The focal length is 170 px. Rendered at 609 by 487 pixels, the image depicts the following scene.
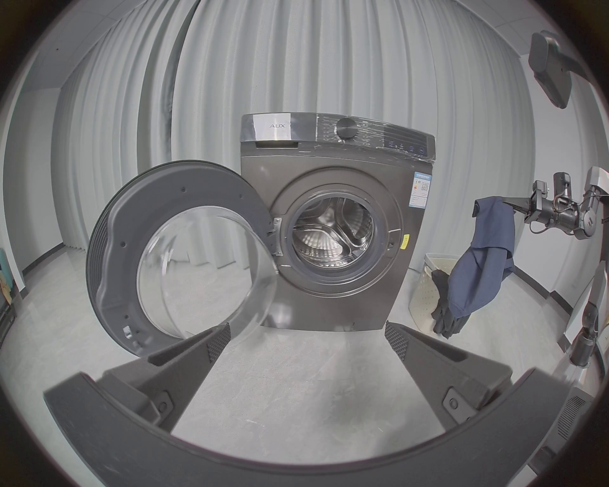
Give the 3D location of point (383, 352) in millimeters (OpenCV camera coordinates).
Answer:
(345, 482, 596)

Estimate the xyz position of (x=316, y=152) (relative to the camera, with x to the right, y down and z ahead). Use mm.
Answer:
(34, -243, 410)

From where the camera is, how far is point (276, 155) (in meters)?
0.419

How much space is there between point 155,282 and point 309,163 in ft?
1.431

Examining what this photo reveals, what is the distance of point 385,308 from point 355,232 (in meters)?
0.397

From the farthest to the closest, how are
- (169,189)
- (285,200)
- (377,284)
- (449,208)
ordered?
1. (449,208)
2. (377,284)
3. (285,200)
4. (169,189)

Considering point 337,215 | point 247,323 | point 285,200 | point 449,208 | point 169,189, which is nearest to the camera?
point 169,189

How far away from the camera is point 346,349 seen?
62.0 centimetres

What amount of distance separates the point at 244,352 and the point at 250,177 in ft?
2.199

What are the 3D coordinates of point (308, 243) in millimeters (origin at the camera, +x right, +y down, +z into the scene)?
(23, 4, 838)

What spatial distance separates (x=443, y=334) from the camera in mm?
553

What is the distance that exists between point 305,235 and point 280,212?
348 mm

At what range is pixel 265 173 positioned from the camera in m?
0.443

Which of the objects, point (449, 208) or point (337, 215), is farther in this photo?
point (449, 208)

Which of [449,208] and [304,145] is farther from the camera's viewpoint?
[449,208]

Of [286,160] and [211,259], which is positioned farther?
[211,259]

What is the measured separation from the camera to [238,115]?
2.485 ft

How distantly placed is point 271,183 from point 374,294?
0.545m

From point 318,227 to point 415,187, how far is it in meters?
0.481

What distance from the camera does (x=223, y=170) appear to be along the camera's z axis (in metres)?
0.286

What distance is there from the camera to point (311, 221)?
807 millimetres

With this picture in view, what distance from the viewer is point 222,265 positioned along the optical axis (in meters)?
1.145

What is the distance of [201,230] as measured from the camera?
1.029 metres
